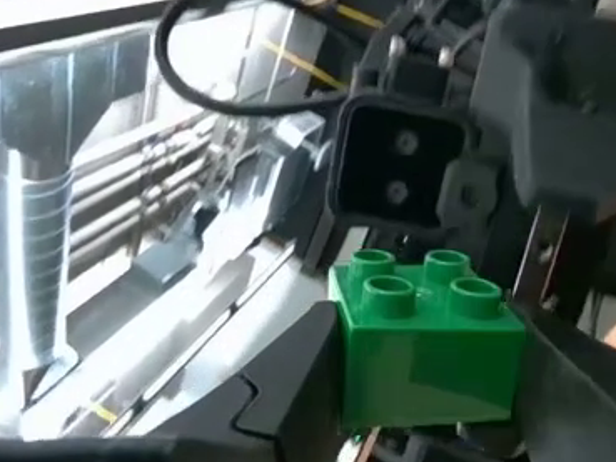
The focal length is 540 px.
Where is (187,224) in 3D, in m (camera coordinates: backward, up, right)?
(-4.479, 0.053, -0.939)

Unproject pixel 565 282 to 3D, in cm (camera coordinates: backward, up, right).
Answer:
(-16.0, -1.6, 8.0)

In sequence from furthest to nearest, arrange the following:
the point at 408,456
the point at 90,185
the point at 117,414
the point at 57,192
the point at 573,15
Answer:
1. the point at 117,414
2. the point at 408,456
3. the point at 90,185
4. the point at 57,192
5. the point at 573,15

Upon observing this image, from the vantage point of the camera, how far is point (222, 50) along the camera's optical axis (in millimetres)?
3922

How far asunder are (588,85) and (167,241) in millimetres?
4407

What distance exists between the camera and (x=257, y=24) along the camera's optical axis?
411.2 centimetres

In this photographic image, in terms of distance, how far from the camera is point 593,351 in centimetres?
7.6

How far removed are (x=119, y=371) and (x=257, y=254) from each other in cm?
188.7

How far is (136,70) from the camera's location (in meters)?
2.445

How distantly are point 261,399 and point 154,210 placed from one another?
420.2 cm

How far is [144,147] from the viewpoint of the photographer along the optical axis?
357.3cm

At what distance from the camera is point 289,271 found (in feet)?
18.901

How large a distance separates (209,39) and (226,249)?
76.35 inches

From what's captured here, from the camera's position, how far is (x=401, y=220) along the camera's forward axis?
0.637ft

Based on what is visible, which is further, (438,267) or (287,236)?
(287,236)

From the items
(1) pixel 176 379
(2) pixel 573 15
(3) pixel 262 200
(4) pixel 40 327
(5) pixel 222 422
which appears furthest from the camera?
(3) pixel 262 200

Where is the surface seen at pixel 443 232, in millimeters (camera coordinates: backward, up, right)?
(-186, -1, 48)

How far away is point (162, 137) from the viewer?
12.120 ft

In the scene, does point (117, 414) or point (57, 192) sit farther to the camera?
point (117, 414)

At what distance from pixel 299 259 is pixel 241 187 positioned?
1303 mm

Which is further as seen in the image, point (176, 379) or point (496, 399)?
point (176, 379)

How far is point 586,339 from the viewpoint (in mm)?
80

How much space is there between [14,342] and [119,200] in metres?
1.062
